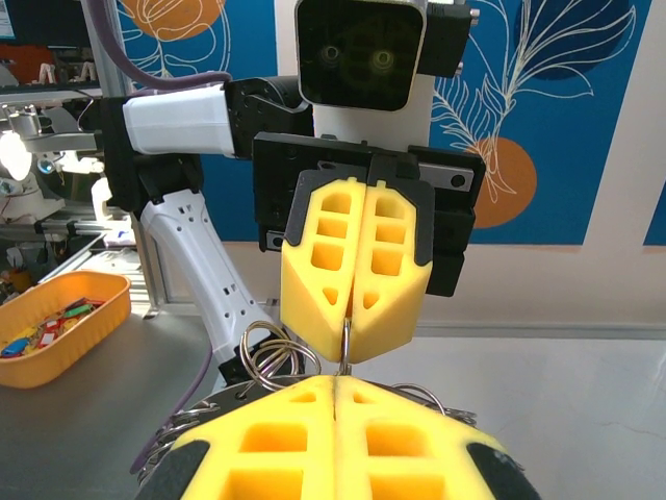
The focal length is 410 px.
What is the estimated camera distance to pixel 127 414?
0.546 m

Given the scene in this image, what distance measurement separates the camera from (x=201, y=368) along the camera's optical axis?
0.620m

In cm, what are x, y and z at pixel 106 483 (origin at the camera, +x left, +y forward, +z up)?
(25.4, 45.8, -26.4)

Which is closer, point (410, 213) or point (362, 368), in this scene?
point (410, 213)

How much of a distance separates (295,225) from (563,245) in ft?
2.429

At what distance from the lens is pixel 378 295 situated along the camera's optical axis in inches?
4.95

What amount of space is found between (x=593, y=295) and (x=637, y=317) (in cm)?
11.4

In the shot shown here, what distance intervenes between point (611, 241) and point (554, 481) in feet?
1.522

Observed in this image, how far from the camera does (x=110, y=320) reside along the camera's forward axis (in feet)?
2.257

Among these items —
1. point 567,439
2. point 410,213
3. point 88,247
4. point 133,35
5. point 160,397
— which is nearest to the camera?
point 410,213

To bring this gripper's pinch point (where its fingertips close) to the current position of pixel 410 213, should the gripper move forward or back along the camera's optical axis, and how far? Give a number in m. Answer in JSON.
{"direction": "forward", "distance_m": 0.052}

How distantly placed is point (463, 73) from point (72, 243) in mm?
1069

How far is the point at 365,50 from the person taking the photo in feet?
0.458

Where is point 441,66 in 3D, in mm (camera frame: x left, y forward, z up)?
(-40, 148, 67)

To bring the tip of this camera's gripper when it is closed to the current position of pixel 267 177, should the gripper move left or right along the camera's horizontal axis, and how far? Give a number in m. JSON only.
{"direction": "left", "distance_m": 0.029}

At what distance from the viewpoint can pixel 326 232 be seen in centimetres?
14.4

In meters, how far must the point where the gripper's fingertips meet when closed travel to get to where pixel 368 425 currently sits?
0.024

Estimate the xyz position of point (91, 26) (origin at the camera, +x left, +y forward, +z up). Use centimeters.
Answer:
(34.5, 58.1, 32.1)

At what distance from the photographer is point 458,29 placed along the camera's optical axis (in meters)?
0.137

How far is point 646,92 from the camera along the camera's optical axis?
0.622 meters

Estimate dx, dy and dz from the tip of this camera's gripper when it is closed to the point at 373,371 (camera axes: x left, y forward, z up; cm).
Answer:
(-6.3, 53.3, -15.2)

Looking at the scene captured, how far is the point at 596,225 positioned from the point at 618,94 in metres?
0.220

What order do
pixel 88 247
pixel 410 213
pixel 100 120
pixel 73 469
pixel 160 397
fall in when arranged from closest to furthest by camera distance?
pixel 410 213, pixel 100 120, pixel 73 469, pixel 160 397, pixel 88 247

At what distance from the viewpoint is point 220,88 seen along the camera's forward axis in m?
0.309

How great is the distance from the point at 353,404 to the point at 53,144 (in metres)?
0.855
